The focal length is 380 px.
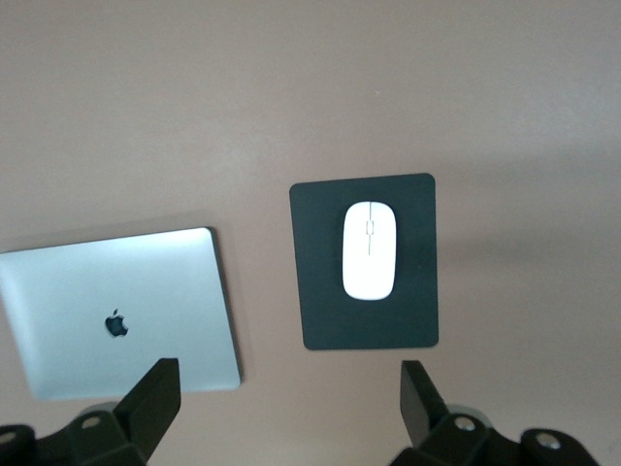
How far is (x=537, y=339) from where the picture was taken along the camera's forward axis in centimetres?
44.1

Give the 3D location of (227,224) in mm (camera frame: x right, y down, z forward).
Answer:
(-104, -15, 453)

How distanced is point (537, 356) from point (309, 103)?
39.9cm

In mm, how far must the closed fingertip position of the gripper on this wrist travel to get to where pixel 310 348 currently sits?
318

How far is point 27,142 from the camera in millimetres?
460

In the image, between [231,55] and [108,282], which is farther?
[108,282]

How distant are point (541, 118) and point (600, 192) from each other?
0.338 ft

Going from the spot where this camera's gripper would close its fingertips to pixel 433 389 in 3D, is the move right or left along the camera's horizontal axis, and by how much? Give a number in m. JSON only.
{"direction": "right", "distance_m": 0.051}

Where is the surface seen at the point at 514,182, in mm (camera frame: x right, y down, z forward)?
(221, -61, 410)

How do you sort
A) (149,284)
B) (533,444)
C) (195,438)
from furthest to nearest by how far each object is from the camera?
(195,438) → (149,284) → (533,444)

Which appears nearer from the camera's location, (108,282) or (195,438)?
(108,282)

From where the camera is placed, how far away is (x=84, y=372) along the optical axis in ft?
1.66

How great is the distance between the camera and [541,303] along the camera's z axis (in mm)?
432

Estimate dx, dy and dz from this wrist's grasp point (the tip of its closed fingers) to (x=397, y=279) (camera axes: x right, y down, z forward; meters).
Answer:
(0.109, -0.013, 0.280)

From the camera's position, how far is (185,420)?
513 mm

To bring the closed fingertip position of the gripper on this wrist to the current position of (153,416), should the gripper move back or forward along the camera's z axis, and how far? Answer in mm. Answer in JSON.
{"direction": "back", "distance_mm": 38}

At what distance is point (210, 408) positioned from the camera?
19.89 inches

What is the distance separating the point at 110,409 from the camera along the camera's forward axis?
4.53 inches

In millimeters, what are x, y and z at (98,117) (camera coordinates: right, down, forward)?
(-256, -142, 444)

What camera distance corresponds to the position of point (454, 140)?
408mm

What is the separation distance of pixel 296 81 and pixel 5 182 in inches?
15.35

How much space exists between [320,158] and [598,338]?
383mm

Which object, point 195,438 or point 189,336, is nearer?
point 189,336

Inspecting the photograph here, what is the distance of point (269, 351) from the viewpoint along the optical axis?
48.0cm

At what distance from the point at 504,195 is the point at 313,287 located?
240mm

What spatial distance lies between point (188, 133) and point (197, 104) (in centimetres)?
3.5

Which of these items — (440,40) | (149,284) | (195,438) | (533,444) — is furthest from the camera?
(195,438)
